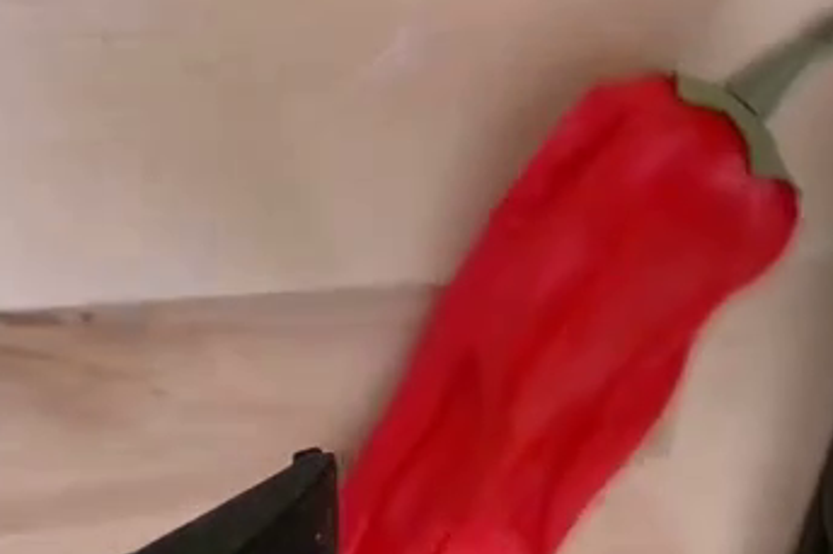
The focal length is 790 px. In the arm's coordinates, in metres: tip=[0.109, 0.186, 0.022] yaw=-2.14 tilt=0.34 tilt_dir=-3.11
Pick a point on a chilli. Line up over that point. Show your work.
Chilli: pixel (553, 368)
Going straight down, the gripper lands at: (580, 439)
Error right in the picture ≈ -0.004 m
Error up in the picture ≈ 0.013 m
Picture right, in the arm's axes = (cos(yaw), sin(yaw)) = (cos(-2.14), sin(-2.14)) = (-0.539, -0.842)
Picture up, in the arm's axes = (-sin(yaw), cos(yaw)) = (0.842, -0.539)
Move = error right · picture right + error up · picture up = -0.004 · (-0.539, -0.842) + 0.013 · (0.842, -0.539) = (0.013, -0.004) m
Target = tip + move = (0.109, 0.186) + (0.013, -0.004) = (0.122, 0.182) m
Length of the move = √(0.013² + (-0.004)²) = 0.014 m
Lined up before the move (within 0.02 m)? 0.014 < 0.02, so yes
